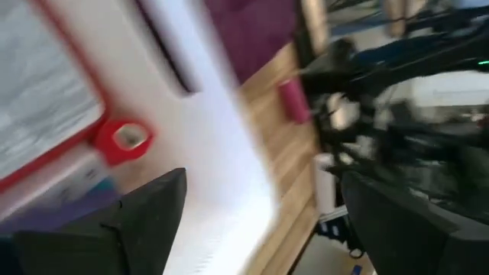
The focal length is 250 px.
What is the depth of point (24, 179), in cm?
19.3
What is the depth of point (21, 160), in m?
0.181
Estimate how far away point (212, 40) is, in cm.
34.1
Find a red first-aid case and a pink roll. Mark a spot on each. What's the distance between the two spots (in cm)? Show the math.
Red first-aid case: pixel (55, 104), depth ≈ 19.4 cm
Pink roll: pixel (291, 92), depth ≈ 54.1 cm
Offset in the image plane ≈ 26.1 cm
Depth offset = 54.1 − 19.4 = 34.7 cm
Total distance = √(offset in the image plane² + depth offset²) = √(26.1² + 34.7²) = 43.4 cm
